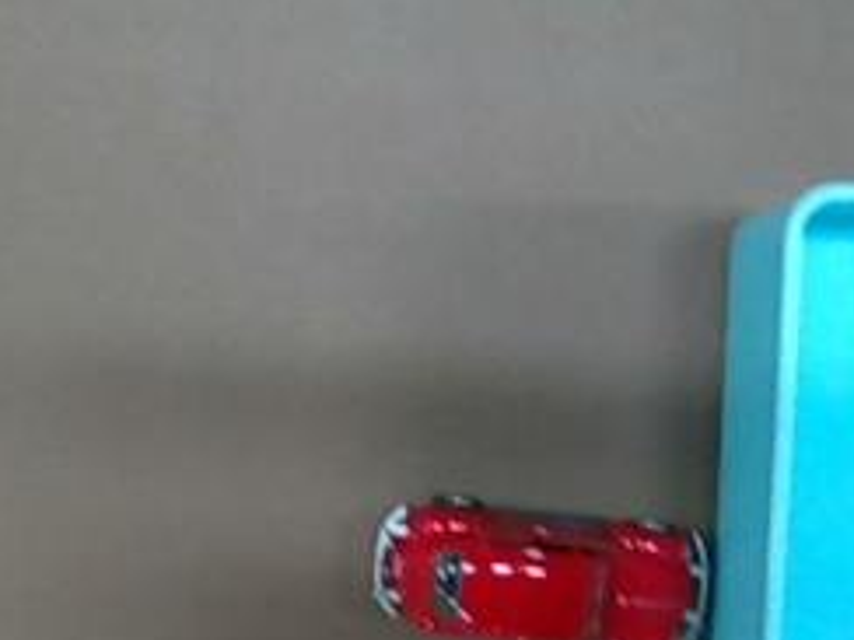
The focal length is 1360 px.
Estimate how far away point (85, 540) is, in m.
0.492
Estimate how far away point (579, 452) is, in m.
0.484
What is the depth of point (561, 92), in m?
0.465
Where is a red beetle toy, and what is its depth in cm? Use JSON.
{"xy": [463, 568], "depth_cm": 45.6}
